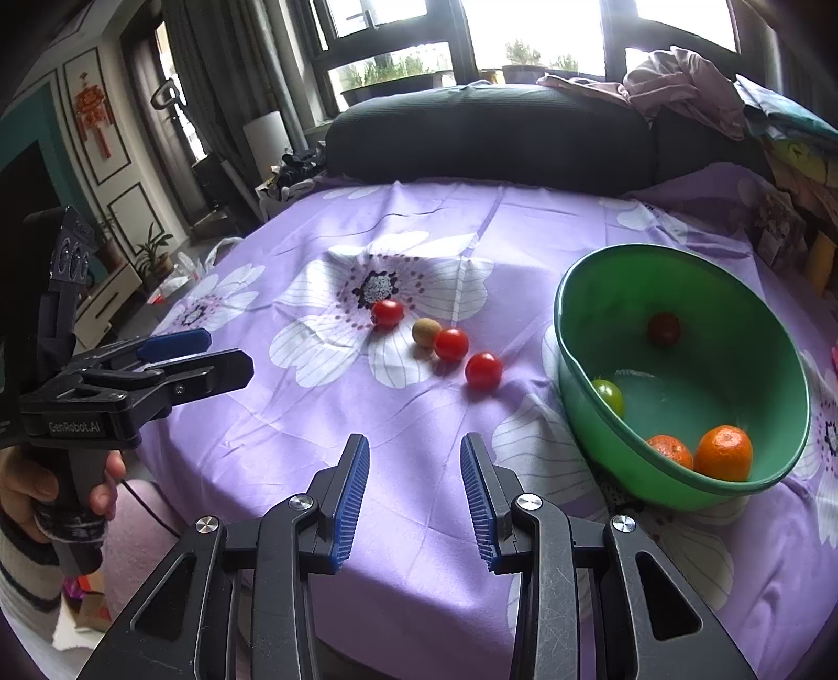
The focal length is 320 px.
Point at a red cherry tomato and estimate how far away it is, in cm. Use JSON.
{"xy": [452, 341], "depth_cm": 25.3}
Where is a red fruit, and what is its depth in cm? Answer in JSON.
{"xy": [388, 313], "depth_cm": 29.7}
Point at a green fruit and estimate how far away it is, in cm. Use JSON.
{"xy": [612, 393], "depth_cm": 17.8}
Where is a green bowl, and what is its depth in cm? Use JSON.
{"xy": [668, 395], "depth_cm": 19.5}
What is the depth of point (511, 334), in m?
0.253
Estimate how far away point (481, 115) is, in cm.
49.4
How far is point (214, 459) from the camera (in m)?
0.199
